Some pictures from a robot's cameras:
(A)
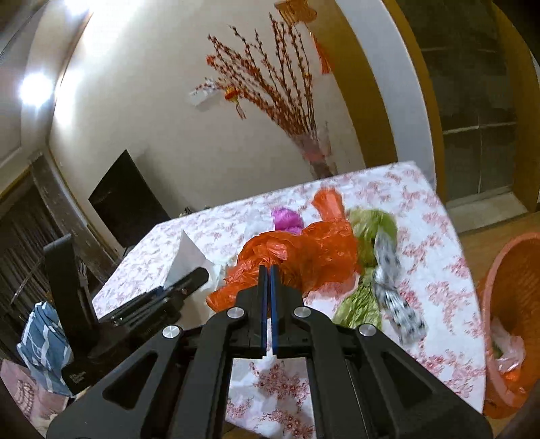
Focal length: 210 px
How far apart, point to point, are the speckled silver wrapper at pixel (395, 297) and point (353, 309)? 0.054 metres.
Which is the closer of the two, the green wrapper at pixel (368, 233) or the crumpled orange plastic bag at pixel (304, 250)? The crumpled orange plastic bag.
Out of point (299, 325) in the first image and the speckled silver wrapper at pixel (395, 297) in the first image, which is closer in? Point (299, 325) in the first image.
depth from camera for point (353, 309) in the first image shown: 0.228 metres.
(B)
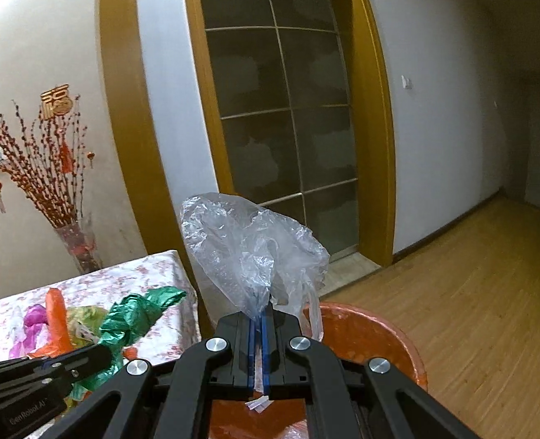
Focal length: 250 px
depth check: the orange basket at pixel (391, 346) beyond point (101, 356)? Yes.
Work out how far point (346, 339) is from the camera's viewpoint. 0.358 metres.
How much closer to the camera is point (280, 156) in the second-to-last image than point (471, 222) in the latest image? 0.981 metres.
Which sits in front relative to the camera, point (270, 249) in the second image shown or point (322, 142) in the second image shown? Point (270, 249) in the second image shown.
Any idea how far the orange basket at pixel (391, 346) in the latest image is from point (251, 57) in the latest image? 1.395 metres.
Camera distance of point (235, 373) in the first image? 0.227 metres.
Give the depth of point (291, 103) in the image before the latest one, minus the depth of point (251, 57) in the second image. -0.650 metres.
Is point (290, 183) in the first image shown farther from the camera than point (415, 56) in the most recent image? No.
